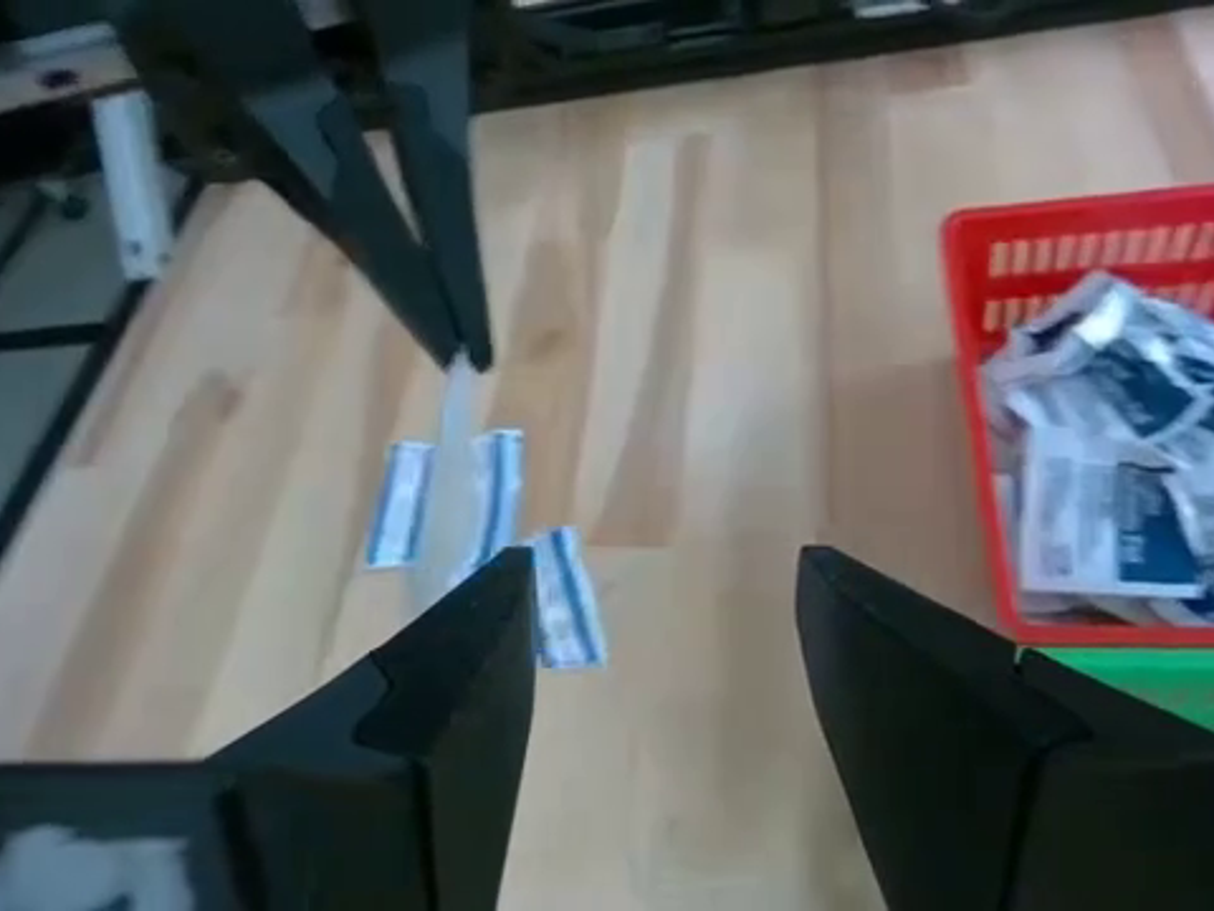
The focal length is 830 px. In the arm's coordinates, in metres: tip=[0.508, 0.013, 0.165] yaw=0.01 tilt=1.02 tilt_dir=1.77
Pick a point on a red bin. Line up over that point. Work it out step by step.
Red bin: at (1182, 403)
Where the gripper would land: (810, 842)
Offset right in the image ~ 0.121 m
Offset up in the image ~ 0.097 m
Image right, in the arm's axes = (cos(yaw), sin(yaw)) = (cos(0.01), sin(0.01)) = (1.000, 0.010)
Image up, in the arm's axes = (-sin(yaw), cos(yaw)) = (-0.010, 1.000)
Move = offset right * image right + offset up * image up = 0.121 * (1.000, 0.010) + 0.097 * (-0.010, 1.000) = (0.120, 0.098) m
New position = tip + move = (0.508, 0.013) + (0.120, 0.098) = (0.628, 0.111) m
Length of the move = sqrt(0.120**2 + 0.098**2) = 0.155 m
Lined up before moving (within 0.02 m)? 0.155 >= 0.02, so no
